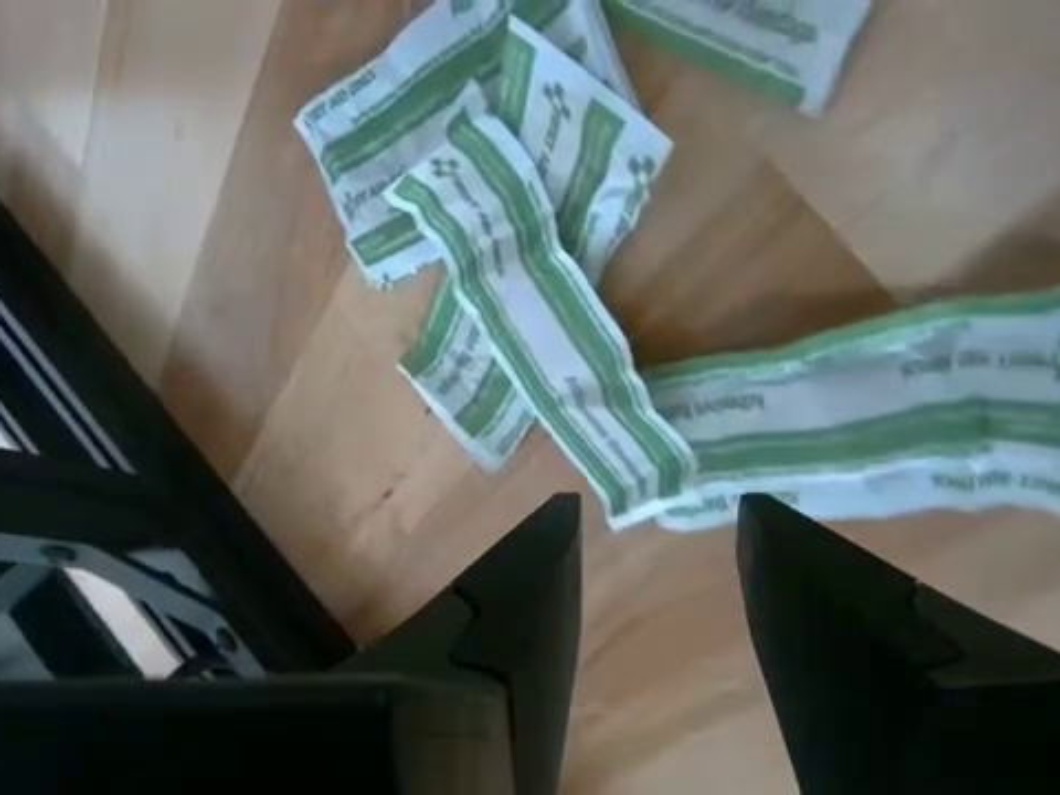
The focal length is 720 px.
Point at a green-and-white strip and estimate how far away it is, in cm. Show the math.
Location: (471, 197)
Edges: (439, 148), (674, 501)
Span in the image = sqrt((674 - 439)^2 + (501 - 148)^2) = 424 px
Actual span: about 8.5 cm
Depth = focal length * actual span / span in the image = 720 * 8.5 / 424 = 14.4 cm
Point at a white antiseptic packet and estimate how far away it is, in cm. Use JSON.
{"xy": [776, 43], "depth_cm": 10.6}
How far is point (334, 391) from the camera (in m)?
0.192
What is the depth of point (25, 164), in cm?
23.0
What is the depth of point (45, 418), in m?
0.252
